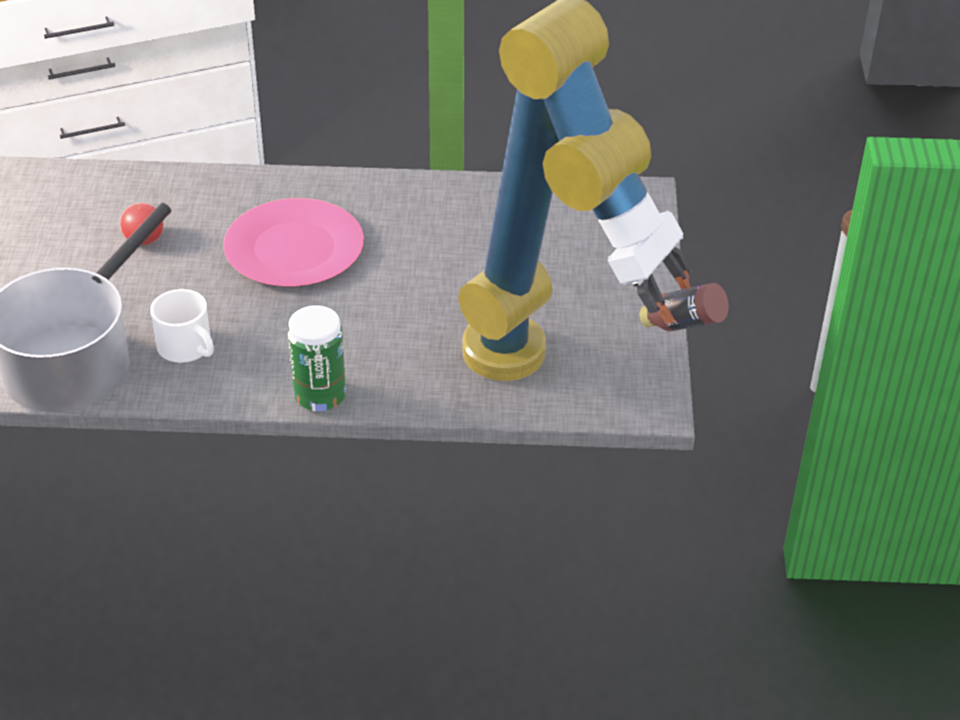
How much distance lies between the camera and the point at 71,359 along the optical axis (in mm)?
2425

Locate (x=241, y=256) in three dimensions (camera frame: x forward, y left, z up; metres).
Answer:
(2.741, 0.391, 0.170)

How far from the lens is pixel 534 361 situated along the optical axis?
2541mm

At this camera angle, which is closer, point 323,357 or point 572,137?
point 572,137

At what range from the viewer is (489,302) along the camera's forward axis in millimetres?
2455

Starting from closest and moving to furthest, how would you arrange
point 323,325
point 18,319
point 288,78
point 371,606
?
1. point 323,325
2. point 18,319
3. point 371,606
4. point 288,78

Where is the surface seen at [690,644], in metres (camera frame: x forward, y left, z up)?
(3.076, -0.387, -0.523)

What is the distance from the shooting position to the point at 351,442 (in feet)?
11.305

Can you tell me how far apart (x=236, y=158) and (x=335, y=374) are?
68.03 inches

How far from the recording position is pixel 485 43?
14.957ft

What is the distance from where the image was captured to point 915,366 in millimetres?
2804

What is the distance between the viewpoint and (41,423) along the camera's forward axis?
2.500 meters

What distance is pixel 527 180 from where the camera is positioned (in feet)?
7.502

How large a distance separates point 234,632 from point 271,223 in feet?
2.585

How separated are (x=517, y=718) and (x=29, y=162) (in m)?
1.304

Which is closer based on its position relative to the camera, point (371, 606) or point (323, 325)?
point (323, 325)

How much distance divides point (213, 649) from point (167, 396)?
0.720 metres
